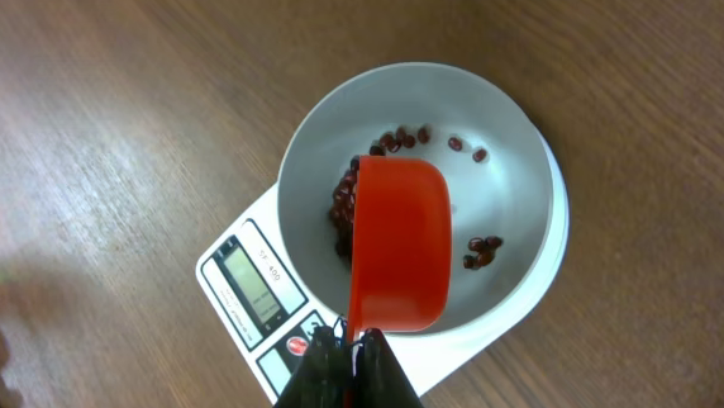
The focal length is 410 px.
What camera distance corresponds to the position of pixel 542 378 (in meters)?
0.229

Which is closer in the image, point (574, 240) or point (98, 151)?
point (574, 240)

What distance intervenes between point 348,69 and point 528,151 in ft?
0.507

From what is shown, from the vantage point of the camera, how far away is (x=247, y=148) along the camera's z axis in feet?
0.986

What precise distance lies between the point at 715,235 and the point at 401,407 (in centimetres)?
23.8

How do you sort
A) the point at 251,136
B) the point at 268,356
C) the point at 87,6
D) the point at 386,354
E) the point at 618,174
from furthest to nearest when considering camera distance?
the point at 87,6 → the point at 251,136 → the point at 268,356 → the point at 618,174 → the point at 386,354

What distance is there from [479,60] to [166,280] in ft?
0.886

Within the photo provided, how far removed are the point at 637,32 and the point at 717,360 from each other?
0.184m

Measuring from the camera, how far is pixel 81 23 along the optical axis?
36.8 cm

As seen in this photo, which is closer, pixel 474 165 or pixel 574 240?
pixel 474 165

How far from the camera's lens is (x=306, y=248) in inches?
7.77

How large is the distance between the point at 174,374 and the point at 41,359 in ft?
0.424

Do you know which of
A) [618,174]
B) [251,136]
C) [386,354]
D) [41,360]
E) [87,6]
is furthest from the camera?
[87,6]

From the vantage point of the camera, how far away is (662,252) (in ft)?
0.729

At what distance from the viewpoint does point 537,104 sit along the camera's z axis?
0.251 m

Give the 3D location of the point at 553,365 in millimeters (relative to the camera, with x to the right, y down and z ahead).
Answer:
(106, 89, 229)

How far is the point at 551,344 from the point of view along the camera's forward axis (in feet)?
0.756

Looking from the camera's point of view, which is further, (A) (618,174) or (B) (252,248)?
(B) (252,248)

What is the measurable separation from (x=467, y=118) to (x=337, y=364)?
15.9cm

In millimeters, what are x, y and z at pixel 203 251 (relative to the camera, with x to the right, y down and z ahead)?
(-116, 35, 299)

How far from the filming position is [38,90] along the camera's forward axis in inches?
14.60

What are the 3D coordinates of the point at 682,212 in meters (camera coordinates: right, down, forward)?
(0.173, 0.004, 0.223)

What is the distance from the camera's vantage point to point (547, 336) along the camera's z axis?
231 mm
